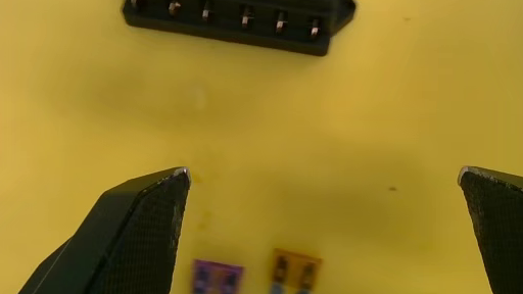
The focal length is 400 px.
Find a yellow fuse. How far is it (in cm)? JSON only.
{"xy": [295, 270], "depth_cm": 13.8}
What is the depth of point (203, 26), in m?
0.16
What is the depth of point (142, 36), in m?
0.17
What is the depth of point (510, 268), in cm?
8.2
